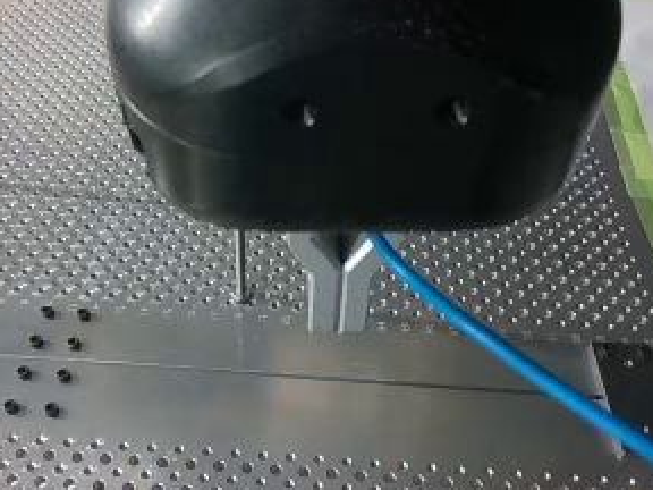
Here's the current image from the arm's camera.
(1) What is the depth value of the surface at [395, 316] in millimeters? Leave out the unit.
Solution: 586
(2) What is the depth value of the surface at [436, 398] in millimeters? Leave out the unit.
Solution: 533
(3) What is the depth value of the surface at [481, 470] in millimeters? Leave out the unit.
Solution: 495
